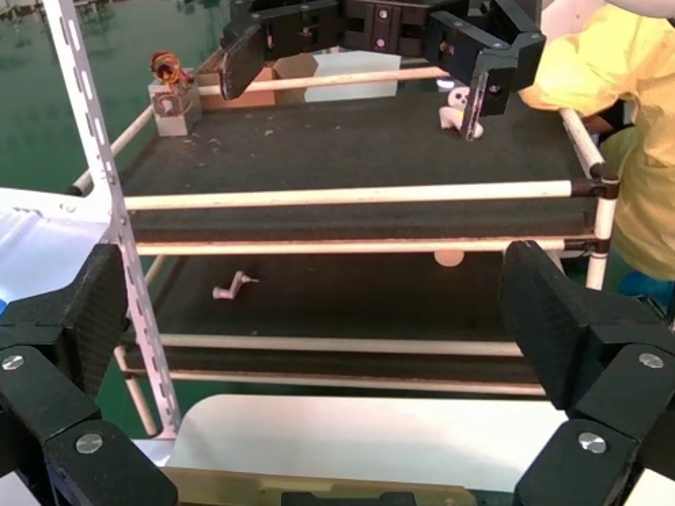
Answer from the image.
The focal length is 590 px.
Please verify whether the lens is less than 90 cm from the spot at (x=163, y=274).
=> Nope.
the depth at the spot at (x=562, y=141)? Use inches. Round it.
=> 50 in.
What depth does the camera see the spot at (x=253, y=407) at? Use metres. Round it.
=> 0.80 m.
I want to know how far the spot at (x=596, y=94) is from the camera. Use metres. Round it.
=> 1.18 m.
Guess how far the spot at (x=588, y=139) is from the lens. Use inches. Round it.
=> 46 in.
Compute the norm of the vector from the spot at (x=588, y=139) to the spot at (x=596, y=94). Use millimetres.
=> 90 mm.
